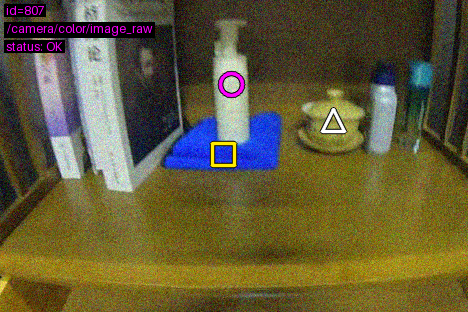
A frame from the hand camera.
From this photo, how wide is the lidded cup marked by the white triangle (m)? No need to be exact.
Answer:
roughly 0.07 m
